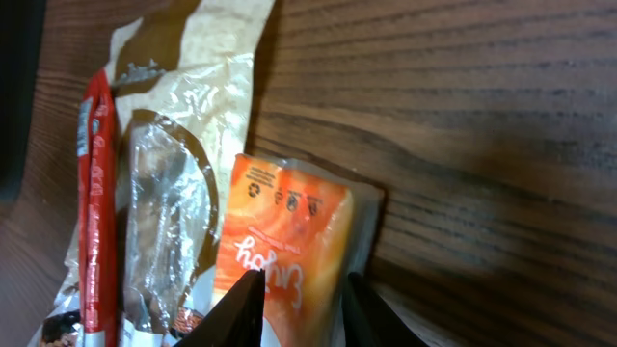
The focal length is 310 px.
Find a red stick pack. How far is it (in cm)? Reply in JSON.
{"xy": [97, 116], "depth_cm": 15.6}
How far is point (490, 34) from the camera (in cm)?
9.3
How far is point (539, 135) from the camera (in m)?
0.085
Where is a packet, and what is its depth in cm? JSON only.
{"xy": [301, 217], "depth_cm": 9.4}
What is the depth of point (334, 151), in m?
0.120
